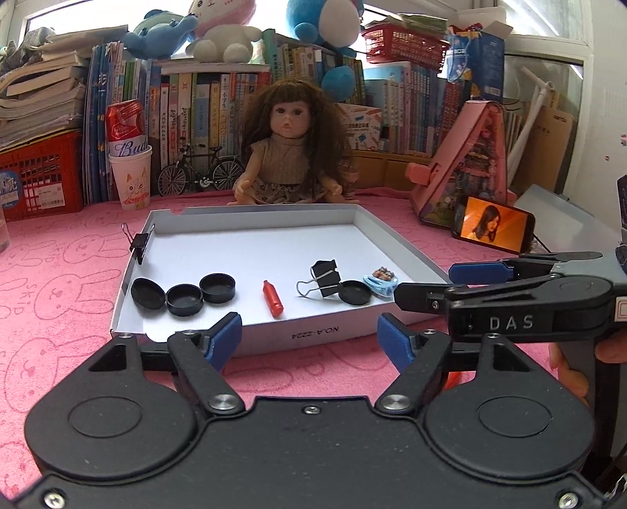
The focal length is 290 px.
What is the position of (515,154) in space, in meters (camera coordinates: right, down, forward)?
(0.558, -0.253, 0.626)

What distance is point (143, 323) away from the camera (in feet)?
0.68

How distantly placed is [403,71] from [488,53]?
1.012 feet

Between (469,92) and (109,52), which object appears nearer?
(109,52)

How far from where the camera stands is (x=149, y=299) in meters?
0.22

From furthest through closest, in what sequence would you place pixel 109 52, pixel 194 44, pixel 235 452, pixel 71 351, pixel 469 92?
pixel 469 92 > pixel 194 44 > pixel 109 52 > pixel 71 351 > pixel 235 452

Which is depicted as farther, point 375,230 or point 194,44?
point 194,44

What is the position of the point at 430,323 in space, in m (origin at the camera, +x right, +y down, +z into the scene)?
(0.114, 0.075, 0.259)

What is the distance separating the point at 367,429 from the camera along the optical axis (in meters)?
0.05

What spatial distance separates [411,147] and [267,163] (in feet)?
1.27

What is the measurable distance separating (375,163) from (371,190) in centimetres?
6.0

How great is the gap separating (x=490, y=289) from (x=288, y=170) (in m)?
0.41

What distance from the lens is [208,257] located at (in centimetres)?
31.8

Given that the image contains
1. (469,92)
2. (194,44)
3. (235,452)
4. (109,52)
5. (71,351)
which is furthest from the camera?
(469,92)

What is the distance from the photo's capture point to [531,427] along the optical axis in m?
0.04

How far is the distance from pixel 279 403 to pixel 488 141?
531 millimetres

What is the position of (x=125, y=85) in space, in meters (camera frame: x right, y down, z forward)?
(-0.329, -0.286, 0.382)

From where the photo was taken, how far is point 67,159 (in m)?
0.36

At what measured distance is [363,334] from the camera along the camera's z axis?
235mm

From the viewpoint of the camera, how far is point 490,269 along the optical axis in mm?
205

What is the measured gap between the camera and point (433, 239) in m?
0.45

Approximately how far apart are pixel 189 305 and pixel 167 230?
0.558 ft

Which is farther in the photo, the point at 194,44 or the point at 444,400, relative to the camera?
the point at 194,44
